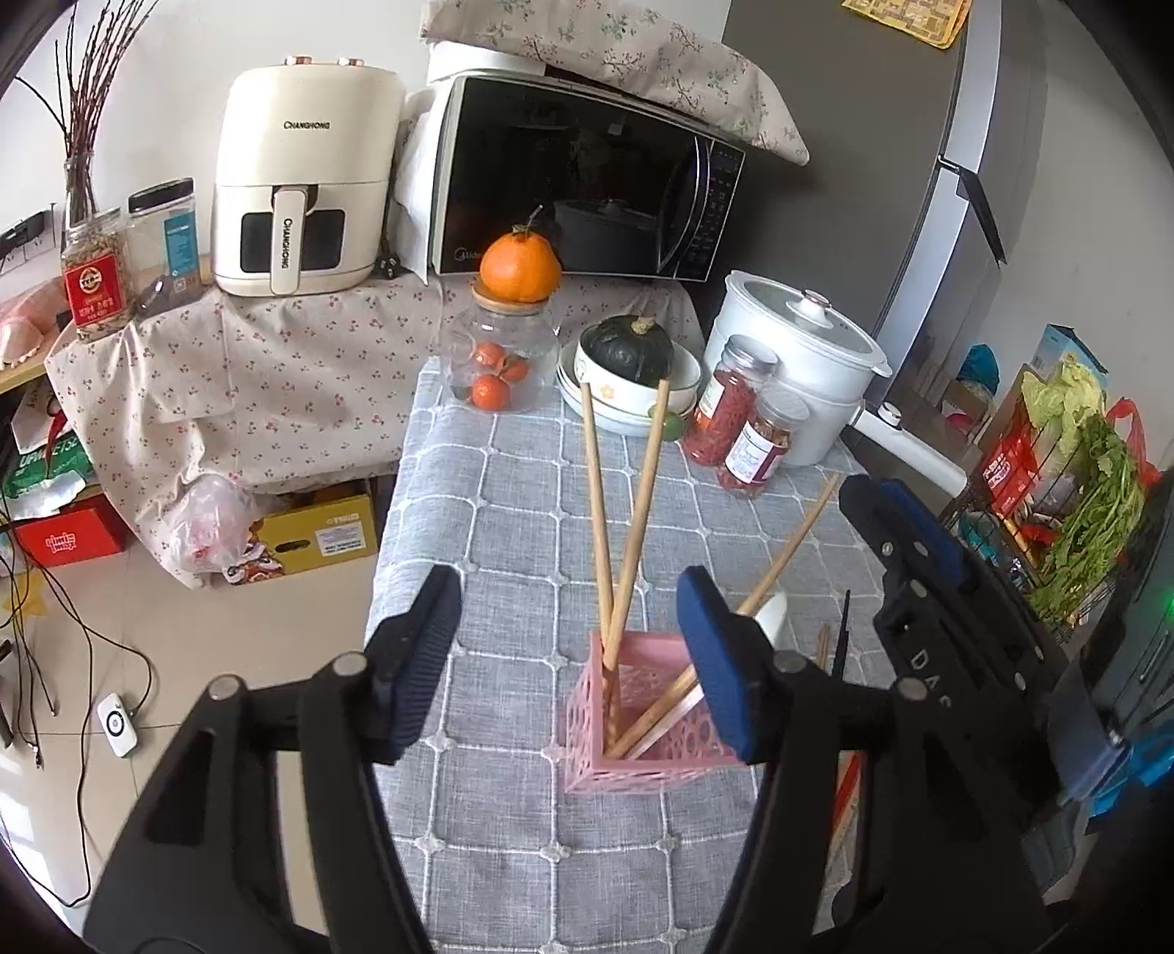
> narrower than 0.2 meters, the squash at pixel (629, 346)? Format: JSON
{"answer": true}
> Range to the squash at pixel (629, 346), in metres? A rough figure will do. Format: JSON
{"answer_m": 0.48}
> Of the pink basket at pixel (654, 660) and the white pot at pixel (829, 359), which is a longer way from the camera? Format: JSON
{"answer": "white pot"}
